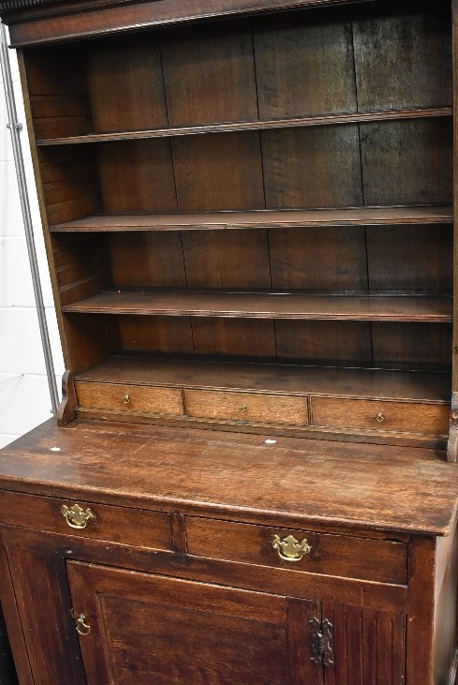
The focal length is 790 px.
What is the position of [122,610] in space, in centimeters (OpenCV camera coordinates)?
(-27, 69, 200)

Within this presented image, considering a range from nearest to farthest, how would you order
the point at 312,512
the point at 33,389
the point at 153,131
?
1. the point at 312,512
2. the point at 153,131
3. the point at 33,389

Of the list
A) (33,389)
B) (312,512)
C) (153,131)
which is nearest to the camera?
(312,512)

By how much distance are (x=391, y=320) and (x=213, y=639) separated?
2.96 ft

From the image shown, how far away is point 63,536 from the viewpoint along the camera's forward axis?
2004 millimetres

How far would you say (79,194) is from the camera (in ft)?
7.50

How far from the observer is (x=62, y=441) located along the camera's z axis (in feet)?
7.13

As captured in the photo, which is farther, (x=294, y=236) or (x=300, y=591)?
(x=294, y=236)

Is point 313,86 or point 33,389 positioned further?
point 33,389

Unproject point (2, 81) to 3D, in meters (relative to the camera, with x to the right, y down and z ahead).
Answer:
(-0.71, -0.81, 2.52)

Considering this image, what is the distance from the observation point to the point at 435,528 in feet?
5.13

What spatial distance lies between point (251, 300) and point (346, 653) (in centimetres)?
94

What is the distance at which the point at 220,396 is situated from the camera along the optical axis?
2.12 m

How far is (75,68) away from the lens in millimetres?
2251

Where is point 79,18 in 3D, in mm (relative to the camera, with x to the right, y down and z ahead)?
(-361, -782, 1946)

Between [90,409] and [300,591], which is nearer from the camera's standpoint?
[300,591]

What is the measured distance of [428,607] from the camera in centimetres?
165

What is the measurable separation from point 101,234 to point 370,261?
82cm

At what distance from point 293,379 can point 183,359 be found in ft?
1.33

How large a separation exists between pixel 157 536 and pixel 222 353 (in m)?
0.66

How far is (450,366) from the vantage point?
206cm

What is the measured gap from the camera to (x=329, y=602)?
1737 millimetres

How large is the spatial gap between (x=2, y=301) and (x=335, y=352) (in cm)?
123
